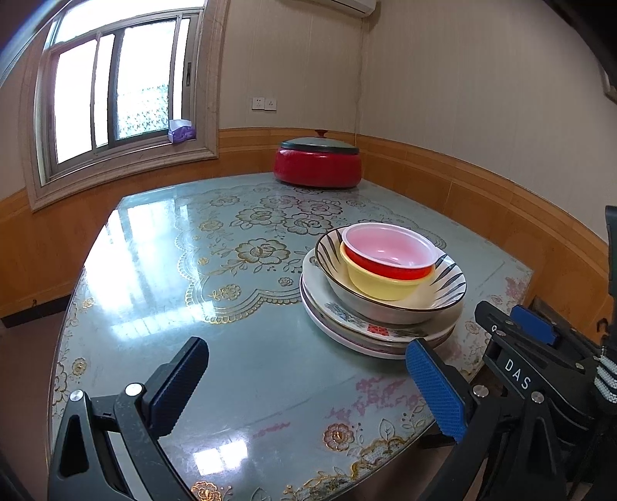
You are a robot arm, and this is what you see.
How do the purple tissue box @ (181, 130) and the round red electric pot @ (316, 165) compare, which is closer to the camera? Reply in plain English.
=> Pretty sure it's the round red electric pot.
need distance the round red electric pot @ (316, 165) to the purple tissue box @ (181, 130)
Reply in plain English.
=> That's roughly 0.997 meters.
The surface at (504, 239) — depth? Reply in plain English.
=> 0.968 meters from the camera.
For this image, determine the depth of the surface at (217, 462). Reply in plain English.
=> 0.145 meters.
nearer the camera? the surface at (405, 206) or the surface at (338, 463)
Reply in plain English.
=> It looks like the surface at (338, 463) is nearer.
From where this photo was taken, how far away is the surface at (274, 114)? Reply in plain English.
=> 1.332 meters.
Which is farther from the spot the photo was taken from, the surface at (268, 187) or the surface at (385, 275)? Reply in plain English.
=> The more distant is the surface at (268, 187).
